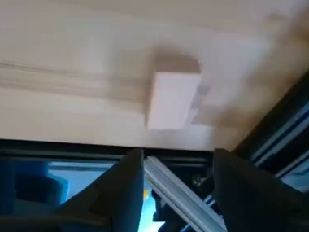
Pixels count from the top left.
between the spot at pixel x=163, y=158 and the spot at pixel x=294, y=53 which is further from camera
The spot at pixel x=163, y=158
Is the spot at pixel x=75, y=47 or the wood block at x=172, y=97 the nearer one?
The spot at pixel x=75, y=47
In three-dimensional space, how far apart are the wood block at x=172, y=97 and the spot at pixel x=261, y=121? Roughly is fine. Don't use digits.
Four inches
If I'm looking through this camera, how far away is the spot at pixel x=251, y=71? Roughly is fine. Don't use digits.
Eight inches
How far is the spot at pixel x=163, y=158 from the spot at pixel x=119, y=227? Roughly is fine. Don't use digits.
Eight inches
